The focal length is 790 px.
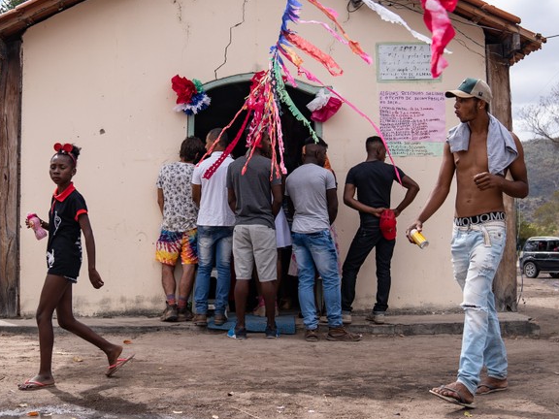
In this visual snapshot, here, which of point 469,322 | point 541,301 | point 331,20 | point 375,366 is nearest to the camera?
point 469,322

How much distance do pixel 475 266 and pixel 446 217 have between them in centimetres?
386

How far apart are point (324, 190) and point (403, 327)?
1.75 metres

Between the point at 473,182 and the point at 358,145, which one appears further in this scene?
the point at 358,145

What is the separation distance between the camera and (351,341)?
7692 mm

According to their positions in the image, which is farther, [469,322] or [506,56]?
[506,56]

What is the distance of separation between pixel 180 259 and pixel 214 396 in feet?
11.3

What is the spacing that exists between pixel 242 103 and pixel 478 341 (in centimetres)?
631

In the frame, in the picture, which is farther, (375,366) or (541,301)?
(541,301)

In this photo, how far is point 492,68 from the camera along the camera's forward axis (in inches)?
344

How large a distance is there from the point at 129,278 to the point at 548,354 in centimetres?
434

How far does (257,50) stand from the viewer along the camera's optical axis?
8705 millimetres

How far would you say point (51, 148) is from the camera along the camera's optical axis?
28.4 ft

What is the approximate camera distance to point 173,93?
865cm

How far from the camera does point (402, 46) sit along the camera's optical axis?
8720 millimetres

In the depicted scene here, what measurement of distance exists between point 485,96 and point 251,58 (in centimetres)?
410

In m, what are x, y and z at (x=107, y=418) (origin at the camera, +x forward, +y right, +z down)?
(4.58, -0.98, 1.18)

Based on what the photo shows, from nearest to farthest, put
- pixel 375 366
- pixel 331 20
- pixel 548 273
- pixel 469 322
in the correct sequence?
pixel 469 322
pixel 375 366
pixel 331 20
pixel 548 273

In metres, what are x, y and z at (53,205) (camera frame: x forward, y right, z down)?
(5.66, -1.62, -0.03)

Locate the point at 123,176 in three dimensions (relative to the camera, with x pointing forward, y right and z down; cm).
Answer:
(863, -171, -37)

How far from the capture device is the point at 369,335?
8.15m

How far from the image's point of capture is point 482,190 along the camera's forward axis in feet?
16.3

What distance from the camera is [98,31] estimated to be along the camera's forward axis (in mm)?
8631
